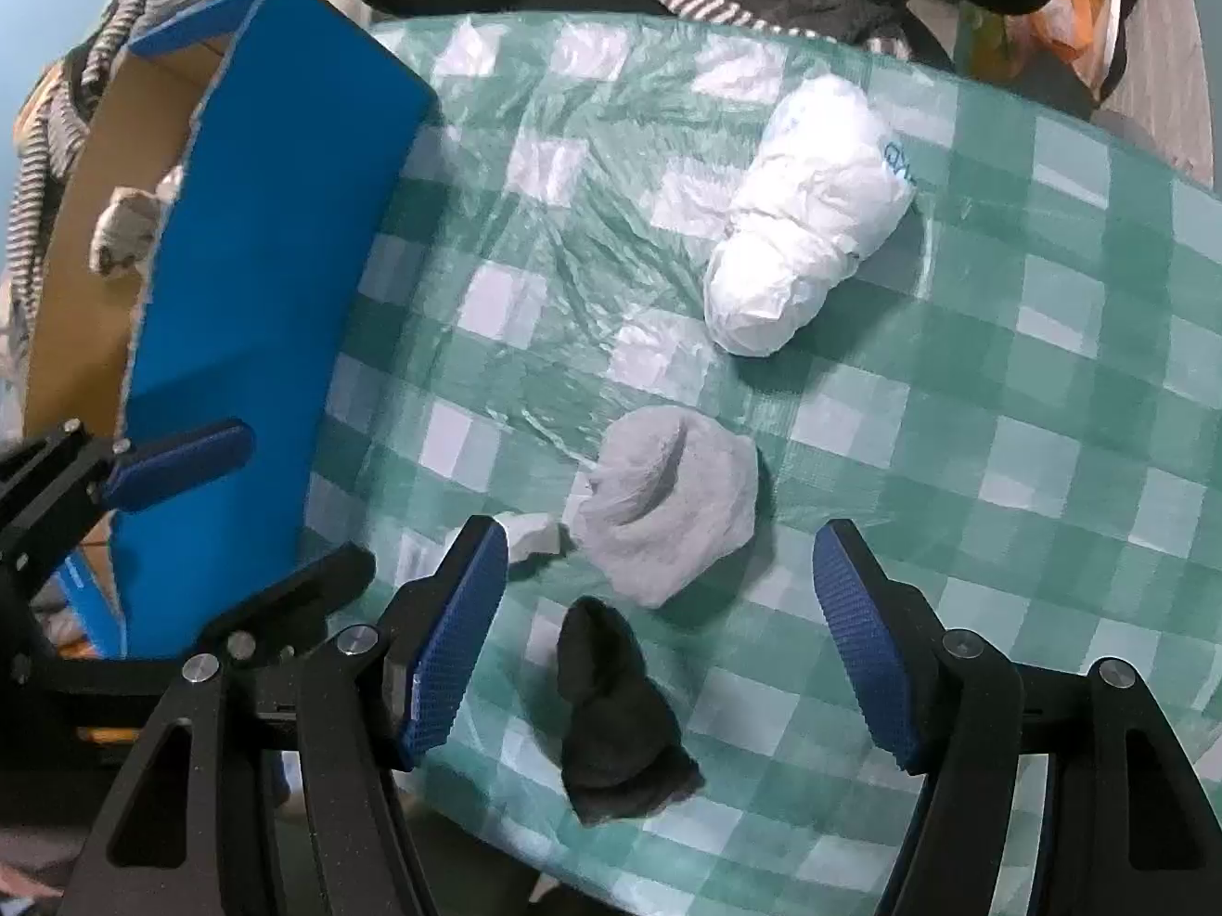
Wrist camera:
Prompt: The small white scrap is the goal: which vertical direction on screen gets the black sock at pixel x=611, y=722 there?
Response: up

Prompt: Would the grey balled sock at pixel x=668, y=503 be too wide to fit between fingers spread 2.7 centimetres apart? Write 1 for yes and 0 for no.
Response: 1

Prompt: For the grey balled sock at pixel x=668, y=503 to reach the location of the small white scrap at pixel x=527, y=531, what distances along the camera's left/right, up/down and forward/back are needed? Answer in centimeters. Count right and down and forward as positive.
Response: (-5.0, 1.9, 3.7)

